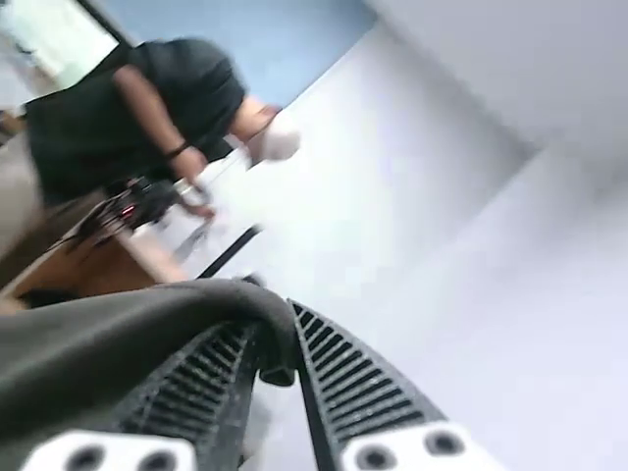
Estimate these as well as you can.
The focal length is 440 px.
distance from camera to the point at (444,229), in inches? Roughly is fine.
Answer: Its depth is about 84 in.
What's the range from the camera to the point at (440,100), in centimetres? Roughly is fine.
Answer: 227 cm from the camera.
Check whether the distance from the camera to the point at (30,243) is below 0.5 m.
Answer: No.
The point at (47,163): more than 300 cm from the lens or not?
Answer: No.
